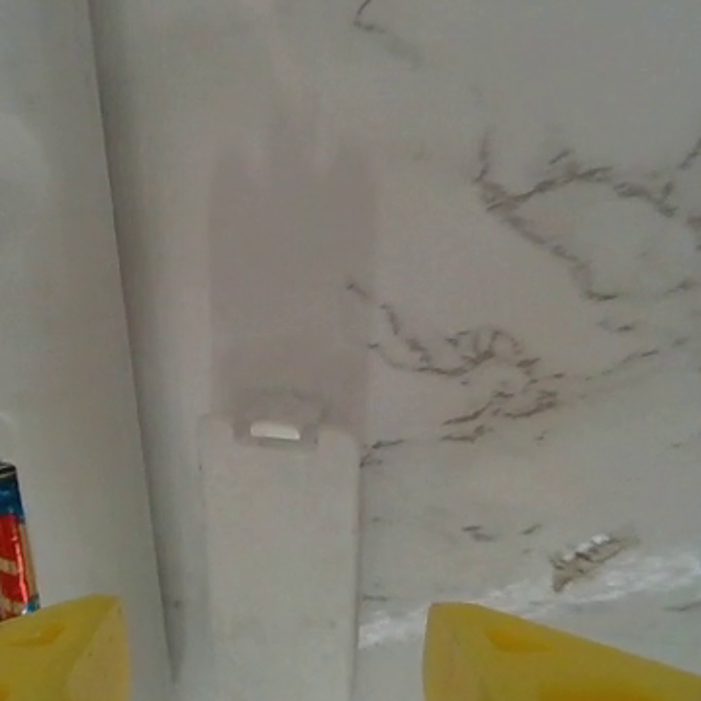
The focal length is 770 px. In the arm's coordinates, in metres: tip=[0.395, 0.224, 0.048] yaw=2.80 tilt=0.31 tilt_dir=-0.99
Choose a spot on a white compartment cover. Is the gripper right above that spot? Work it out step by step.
White compartment cover: at (277, 570)
Where the gripper would land: (329, 512)
Error right in the picture: about -0.008 m
Error up in the picture: about -0.012 m
Picture right, in the arm's axes = (cos(yaw), sin(yaw)) = (cos(2.80), sin(2.80)) = (-0.942, 0.335)
Picture up, in the arm's axes = (-sin(yaw), cos(yaw)) = (-0.335, -0.942)
Move = error right * picture right + error up * picture up = -0.008 * (-0.942, 0.335) + (-0.012) * (-0.335, -0.942) = (0.012, 0.009) m
New position = tip + move = (0.395, 0.224) + (0.012, 0.009) = (0.407, 0.233) m
Distance to move = sqrt(0.012^2 + 0.009^2) = 0.015 m
Lined up (within 0.02 m)? 0.015 < 0.02, so yes
